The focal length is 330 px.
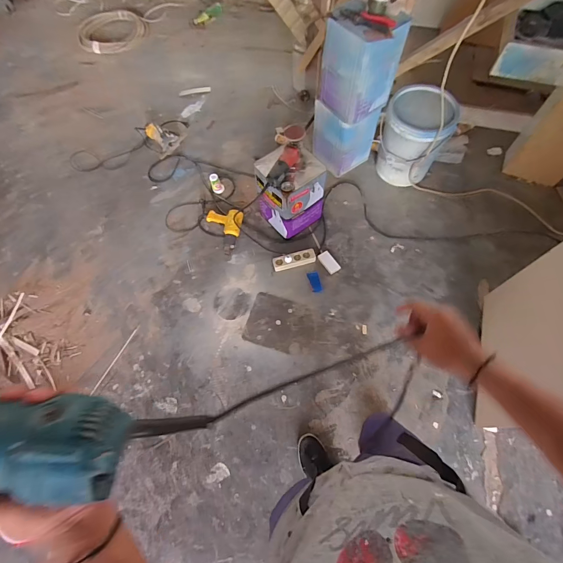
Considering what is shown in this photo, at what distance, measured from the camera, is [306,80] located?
1.951 metres

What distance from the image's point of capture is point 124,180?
1868 millimetres

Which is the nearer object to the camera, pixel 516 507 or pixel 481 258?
pixel 516 507

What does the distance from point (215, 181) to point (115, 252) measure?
0.628 metres

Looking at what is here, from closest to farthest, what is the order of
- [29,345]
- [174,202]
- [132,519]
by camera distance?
[132,519]
[29,345]
[174,202]

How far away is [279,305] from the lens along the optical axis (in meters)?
1.488

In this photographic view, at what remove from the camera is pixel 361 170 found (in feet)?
6.171

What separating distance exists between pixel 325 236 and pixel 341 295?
1.052 ft

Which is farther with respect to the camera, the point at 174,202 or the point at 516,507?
the point at 174,202

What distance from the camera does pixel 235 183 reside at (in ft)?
5.912

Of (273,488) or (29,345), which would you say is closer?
(273,488)

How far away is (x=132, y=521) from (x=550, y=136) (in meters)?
2.365

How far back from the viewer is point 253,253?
1.610m

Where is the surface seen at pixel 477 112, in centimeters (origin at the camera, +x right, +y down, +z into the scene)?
(104.1, -90.1, 175.9)

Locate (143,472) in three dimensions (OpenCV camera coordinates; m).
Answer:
(-0.520, 0.722, 1.247)

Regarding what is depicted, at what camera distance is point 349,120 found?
4.843ft

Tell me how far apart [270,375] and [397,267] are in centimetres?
77.6

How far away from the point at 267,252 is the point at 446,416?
1023 millimetres

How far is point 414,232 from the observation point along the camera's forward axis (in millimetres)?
1620

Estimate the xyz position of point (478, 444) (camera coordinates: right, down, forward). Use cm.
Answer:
(74.6, 61.6, 125.4)

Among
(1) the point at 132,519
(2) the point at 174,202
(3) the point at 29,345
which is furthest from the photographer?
(2) the point at 174,202

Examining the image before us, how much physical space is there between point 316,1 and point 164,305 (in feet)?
5.445

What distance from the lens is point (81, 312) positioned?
1.555 metres
